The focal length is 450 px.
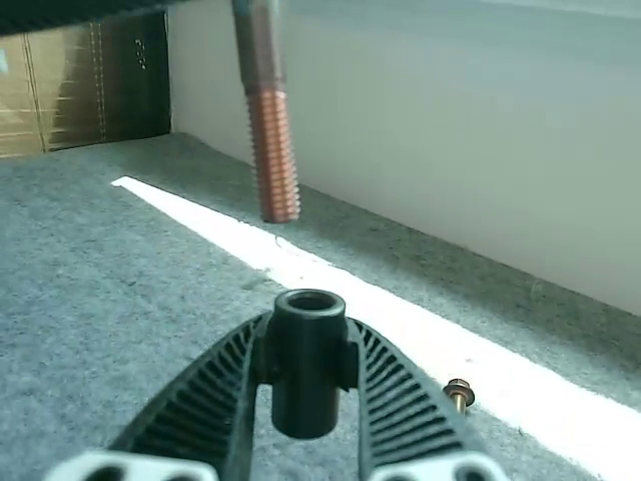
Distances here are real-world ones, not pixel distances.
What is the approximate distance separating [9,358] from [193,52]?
525 mm

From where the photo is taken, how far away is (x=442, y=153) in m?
0.486

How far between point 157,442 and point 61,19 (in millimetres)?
88

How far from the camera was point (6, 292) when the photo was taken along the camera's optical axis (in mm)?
345

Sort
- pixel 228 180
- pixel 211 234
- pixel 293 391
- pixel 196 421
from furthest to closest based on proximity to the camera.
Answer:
pixel 228 180 > pixel 211 234 > pixel 293 391 > pixel 196 421

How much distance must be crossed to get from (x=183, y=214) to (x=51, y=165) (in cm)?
21.9

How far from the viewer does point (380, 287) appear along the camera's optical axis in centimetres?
41.2

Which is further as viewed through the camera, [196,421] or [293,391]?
[293,391]

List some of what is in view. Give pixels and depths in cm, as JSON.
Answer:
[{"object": "sleeve", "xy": [305, 355], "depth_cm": 10.9}]

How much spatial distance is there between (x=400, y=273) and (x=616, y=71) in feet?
0.813

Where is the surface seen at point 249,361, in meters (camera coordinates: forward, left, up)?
(0.104, 0.019, -0.027)

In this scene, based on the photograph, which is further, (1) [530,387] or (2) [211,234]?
(2) [211,234]

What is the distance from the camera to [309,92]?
567 millimetres

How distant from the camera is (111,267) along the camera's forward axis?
0.391 metres

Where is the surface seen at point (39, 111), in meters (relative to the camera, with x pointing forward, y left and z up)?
(0.628, 0.406, 0.180)

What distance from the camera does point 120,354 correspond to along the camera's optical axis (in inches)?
11.88

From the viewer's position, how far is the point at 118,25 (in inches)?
25.94

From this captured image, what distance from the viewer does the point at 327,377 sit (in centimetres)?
11.1
